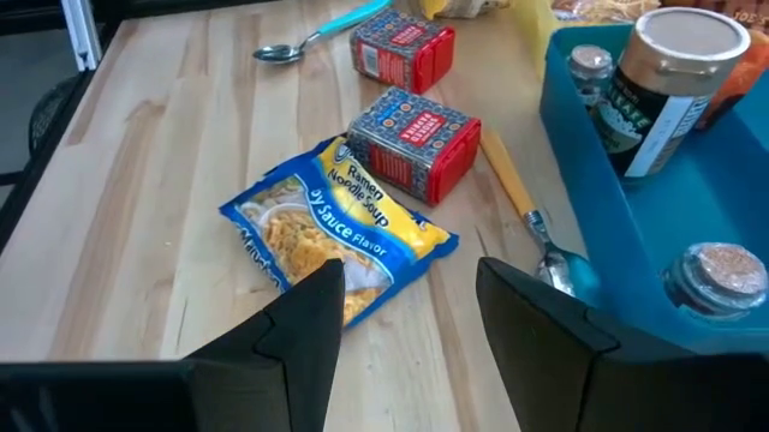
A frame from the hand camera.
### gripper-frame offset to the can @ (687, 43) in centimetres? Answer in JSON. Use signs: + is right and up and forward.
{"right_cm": 16.4, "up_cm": 7.0, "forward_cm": 14.7}

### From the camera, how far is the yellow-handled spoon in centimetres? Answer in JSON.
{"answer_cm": 25.4}

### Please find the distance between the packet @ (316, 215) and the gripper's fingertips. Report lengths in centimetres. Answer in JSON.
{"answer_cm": 16.6}

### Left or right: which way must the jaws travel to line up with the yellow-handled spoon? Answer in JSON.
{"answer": "right"}

